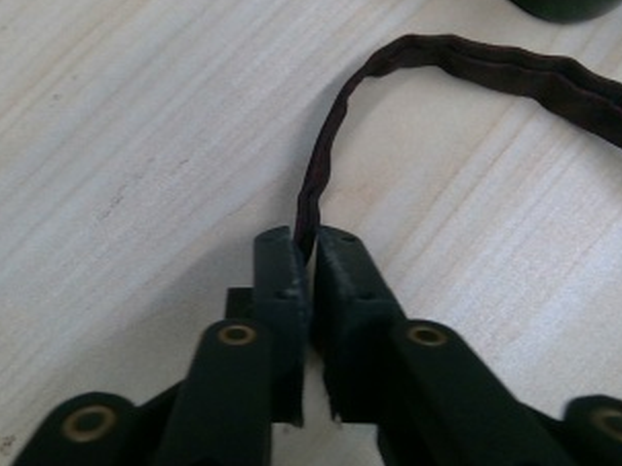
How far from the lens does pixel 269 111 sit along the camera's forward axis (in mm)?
117

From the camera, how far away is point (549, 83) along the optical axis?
4.66 inches

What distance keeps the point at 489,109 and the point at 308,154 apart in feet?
0.16

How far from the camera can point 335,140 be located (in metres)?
0.12

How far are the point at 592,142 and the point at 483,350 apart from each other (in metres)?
0.06

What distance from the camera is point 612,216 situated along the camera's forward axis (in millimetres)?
121

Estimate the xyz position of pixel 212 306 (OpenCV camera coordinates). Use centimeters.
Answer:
(-2.5, 1.9, 11.0)

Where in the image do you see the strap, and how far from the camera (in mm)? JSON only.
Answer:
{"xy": [549, 87], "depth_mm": 119}

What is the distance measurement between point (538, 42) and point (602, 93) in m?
0.02

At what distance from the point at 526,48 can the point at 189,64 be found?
0.296ft

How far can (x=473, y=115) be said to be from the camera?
121 mm

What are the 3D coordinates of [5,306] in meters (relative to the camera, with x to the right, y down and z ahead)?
(-0.079, 0.019, 0.106)

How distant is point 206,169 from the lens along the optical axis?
0.374 ft

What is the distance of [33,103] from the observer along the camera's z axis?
0.369 ft

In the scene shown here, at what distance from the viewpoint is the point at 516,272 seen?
11.7 centimetres
